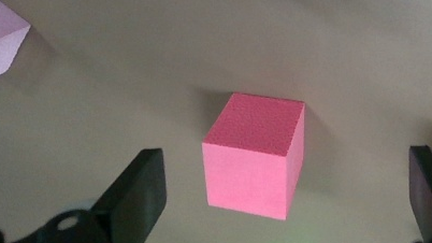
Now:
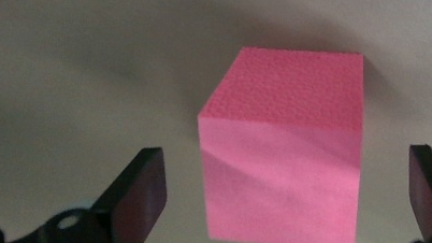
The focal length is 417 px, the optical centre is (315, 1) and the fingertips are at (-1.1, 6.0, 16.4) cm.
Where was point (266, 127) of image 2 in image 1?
[239, 150]
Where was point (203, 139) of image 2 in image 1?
[204, 153]
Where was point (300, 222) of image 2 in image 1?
[256, 200]
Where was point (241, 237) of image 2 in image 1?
[225, 205]
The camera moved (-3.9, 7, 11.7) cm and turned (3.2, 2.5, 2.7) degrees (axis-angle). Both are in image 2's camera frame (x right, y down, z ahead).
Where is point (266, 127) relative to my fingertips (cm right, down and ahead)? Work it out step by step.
Match in image 1: (239, 150)
Lens distortion: small
Without the rotation = (239, 150) rotated by (-3.2, -2.5, -2.7) degrees = (226, 182)
Parallax in y = 182 - 127 = 55 px
Pixels from centre = 182 - 1 = 181 px
Depth = (focal length × move down - pixels from centre × move ahead) / parallax = (417 × 7 - 181 × 11.7) / 55 = (2919 - 2117.7) / 55 = 801.3 / 55 = 14.6 cm
Right of the camera = (x - centre x) × depth / focal length = (266 - 315) × 14.6 / 417 = -1.7 cm
Down from the camera = (y - centre y) × depth / focal length = (127 - 1) × 14.6 / 417 = 4.4 cm
Offset = (right, down, depth) - fingertips = (-1.7, 4.4, 14.6) - (-1.1, 6.0, 16.4) = (-0.6, -1.6, -1.8) cm
Is that point where the fingertips would close? no
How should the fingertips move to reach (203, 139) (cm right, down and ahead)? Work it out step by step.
Match in image 1: (204, 153)
Lens distortion: small
Without the rotation = (204, 153) rotated by (-3.2, -2.5, -2.7) degrees = (190, 188)
Parallax in y = 188 - 139 = 49 px
Pixels from centre = 188 - 1 = 187 px
Depth = (focal length × move down - pixels from centre × move ahead) / parallax = (417 × 7 - 187 × 11.7) / 49 = (2919 - 2187.9) / 49 = 731.1 / 49 = 14.9 cm
Right of the camera = (x - centre x) × depth / focal length = (203 - 315) × 14.9 / 417 = -4.0 cm
Down from the camera = (y - centre y) × depth / focal length = (139 - 1) × 14.9 / 417 = 4.9 cm
Offset = (right, down, depth) - fingertips = (-4.0, 4.9, 14.9) - (-1.1, 6.0, 16.4) = (-2.9, -1.1, -1.5) cm
Is that point where the fingertips would close? maybe
